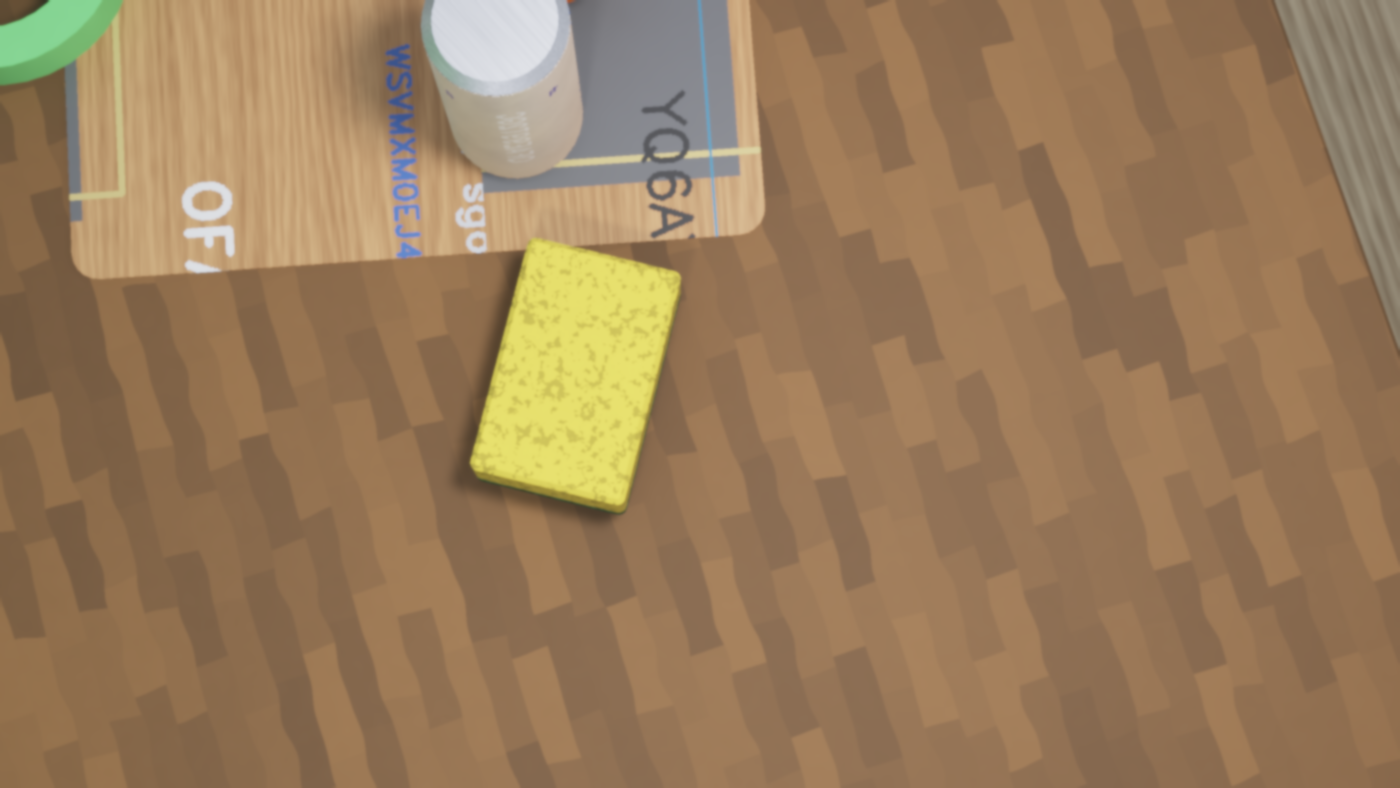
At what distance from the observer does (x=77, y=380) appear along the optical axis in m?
1.11

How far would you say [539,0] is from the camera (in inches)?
39.30

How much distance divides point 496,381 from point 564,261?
5.3cm

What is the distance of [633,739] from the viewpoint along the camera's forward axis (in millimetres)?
1092

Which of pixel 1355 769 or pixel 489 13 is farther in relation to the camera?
pixel 1355 769

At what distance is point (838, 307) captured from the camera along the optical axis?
1119mm

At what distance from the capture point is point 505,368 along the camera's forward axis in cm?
107.8

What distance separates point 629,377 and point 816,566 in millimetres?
107

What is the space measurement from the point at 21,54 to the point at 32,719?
261 mm

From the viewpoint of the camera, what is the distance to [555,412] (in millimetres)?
1075

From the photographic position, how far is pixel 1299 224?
112.5 centimetres

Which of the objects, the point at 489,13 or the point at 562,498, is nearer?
the point at 489,13

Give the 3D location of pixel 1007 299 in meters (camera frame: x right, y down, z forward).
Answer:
(0.122, -0.038, 1.120)

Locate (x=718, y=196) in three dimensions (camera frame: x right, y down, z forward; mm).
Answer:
(7, -79, 1125)

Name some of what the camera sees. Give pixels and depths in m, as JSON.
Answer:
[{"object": "can", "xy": [506, 80], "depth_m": 0.994}]

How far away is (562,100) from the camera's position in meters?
1.05

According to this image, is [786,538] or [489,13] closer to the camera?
[489,13]

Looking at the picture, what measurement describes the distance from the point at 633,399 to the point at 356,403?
0.12 m
